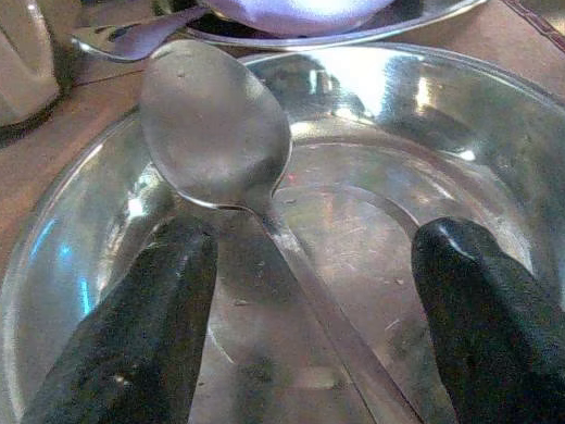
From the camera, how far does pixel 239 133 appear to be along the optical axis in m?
0.149

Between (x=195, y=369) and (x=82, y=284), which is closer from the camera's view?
(x=195, y=369)

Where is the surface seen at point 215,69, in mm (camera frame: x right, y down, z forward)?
(-22, -46, 142)

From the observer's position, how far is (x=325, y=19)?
0.620ft

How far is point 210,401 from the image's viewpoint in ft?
0.386

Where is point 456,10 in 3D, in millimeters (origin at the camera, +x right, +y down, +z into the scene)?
(68, -79, 171)

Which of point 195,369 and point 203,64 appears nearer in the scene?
point 195,369

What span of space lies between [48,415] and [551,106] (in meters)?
0.152

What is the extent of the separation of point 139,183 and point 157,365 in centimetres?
11.0

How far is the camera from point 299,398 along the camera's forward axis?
11.5 cm

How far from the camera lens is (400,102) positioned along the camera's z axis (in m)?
0.163

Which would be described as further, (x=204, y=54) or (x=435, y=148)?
(x=435, y=148)

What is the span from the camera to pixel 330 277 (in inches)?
5.43

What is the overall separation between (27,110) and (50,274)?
0.375 ft

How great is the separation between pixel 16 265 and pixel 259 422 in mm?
80

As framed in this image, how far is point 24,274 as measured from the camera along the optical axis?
0.121m

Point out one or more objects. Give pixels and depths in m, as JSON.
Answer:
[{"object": "spoon", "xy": [216, 136], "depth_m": 0.146}]

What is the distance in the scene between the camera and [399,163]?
163mm
